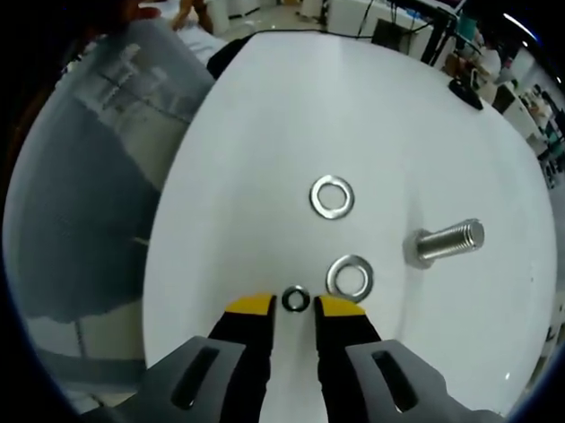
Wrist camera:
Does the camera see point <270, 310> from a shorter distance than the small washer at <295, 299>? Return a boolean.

true

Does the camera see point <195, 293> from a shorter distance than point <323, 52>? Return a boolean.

true

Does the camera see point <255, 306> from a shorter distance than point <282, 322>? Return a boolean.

true

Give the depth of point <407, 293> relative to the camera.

about 11.4 centimetres

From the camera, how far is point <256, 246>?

about 13.4 centimetres

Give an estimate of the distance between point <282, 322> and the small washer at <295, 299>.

about 1.9 centimetres

